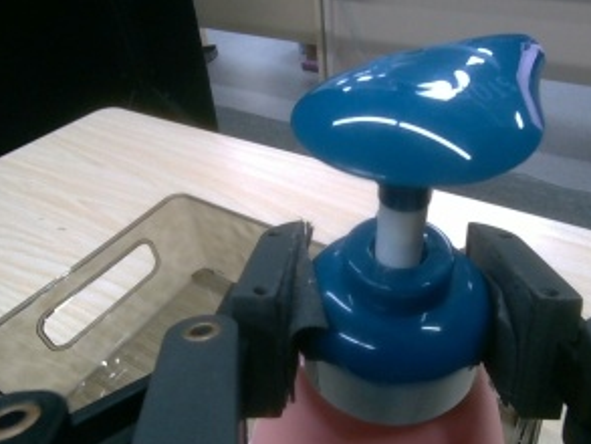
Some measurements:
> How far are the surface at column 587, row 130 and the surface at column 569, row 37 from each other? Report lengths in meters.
0.63 m
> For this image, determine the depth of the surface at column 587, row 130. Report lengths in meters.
1.67 m
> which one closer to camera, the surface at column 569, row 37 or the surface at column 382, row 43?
the surface at column 569, row 37
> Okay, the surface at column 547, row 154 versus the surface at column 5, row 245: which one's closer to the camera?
the surface at column 5, row 245
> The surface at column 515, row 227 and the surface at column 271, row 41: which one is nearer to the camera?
the surface at column 515, row 227
